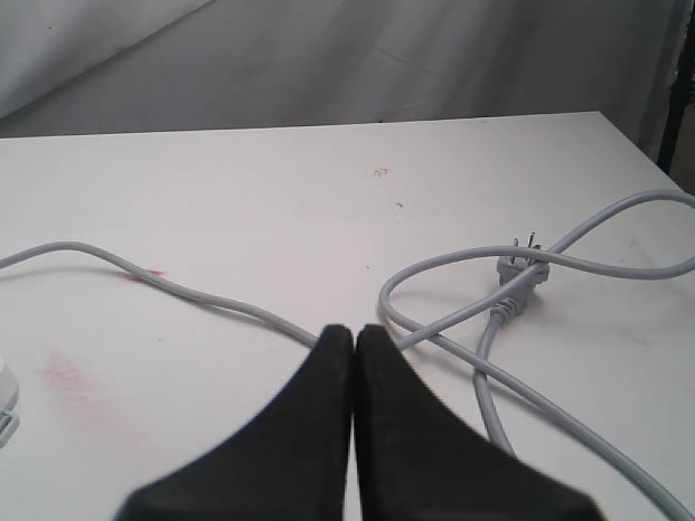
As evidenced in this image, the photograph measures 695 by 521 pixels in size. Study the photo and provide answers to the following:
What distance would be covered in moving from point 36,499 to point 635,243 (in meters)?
0.442

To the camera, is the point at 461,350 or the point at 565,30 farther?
the point at 565,30

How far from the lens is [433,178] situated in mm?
546

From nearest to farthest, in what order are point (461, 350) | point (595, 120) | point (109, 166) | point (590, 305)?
point (461, 350), point (590, 305), point (109, 166), point (595, 120)

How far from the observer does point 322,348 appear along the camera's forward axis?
10.4 centimetres

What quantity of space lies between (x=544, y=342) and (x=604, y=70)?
682 mm

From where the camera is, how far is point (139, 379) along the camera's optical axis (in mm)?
348

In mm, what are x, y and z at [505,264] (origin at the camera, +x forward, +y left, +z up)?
(376, -107, -3)

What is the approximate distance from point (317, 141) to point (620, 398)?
0.419 metres

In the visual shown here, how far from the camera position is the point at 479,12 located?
81.6 cm

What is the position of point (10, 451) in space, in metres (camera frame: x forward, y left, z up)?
(0.309, 0.185, -0.104)

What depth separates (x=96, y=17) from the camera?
795mm

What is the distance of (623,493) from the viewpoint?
28.0 centimetres

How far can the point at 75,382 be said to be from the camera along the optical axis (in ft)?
1.138

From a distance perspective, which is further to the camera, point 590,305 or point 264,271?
point 264,271

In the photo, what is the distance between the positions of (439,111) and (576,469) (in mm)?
706

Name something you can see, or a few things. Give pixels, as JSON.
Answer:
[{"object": "cord", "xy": [215, 300]}]

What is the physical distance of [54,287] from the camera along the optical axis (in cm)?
42.5
